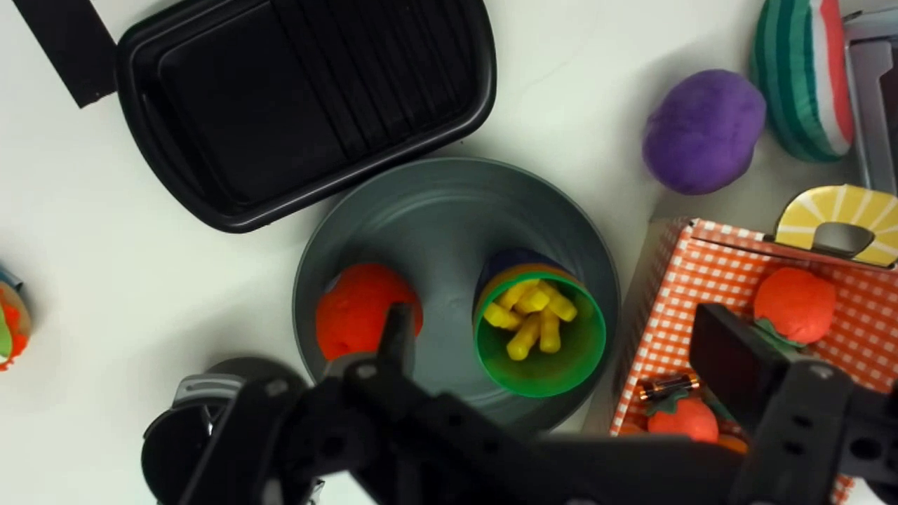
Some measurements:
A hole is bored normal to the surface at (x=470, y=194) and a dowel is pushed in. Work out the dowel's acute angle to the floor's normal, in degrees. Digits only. 21
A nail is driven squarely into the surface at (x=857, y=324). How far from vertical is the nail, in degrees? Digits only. 81
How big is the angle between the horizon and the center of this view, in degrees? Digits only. 73
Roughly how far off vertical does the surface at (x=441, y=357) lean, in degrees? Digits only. 89
